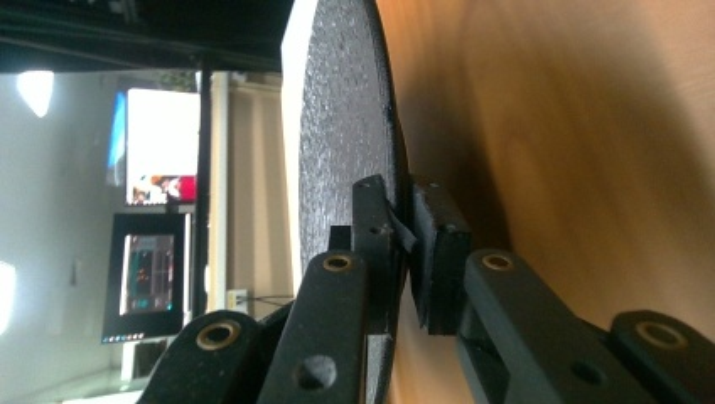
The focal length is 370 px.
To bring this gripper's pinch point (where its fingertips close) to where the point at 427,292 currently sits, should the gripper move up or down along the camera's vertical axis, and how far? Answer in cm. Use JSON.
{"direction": "down", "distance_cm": 1.9}

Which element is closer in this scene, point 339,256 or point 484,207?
point 339,256

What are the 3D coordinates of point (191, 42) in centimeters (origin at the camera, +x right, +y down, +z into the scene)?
(-59.6, -57.3, 130.4)

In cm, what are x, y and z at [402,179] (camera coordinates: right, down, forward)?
(1.3, -0.7, 11.1)

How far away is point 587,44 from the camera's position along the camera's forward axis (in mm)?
121

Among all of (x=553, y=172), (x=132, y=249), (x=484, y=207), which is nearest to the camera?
(x=553, y=172)

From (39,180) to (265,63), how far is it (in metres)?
2.79

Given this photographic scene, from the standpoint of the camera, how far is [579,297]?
0.396ft

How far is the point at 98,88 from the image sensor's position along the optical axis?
3338 millimetres

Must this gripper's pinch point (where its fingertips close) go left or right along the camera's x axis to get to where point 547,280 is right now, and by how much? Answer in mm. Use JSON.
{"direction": "right", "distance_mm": 59}

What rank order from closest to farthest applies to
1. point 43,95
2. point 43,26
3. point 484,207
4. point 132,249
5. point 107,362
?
point 484,207
point 43,26
point 132,249
point 43,95
point 107,362

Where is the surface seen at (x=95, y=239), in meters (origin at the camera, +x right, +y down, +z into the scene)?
(-2.267, 0.326, 3.140)

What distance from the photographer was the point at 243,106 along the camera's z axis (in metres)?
1.70

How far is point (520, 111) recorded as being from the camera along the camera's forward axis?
14.6 centimetres

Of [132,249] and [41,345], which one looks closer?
[132,249]

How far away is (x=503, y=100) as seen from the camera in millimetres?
154

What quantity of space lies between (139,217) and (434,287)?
2.00 m

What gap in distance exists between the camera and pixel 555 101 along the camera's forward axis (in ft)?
0.43

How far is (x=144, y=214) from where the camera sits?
1.78m

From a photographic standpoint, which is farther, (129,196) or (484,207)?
(129,196)

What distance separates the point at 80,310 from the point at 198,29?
9.400 feet

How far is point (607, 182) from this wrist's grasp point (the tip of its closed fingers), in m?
0.07

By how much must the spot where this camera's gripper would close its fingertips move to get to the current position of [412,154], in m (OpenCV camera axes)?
(0.023, -0.031, 0.109)

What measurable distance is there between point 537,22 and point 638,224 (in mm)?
83

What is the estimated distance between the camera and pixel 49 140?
3095 millimetres

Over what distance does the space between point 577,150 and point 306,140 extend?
175mm

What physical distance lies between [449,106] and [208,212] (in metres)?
1.44
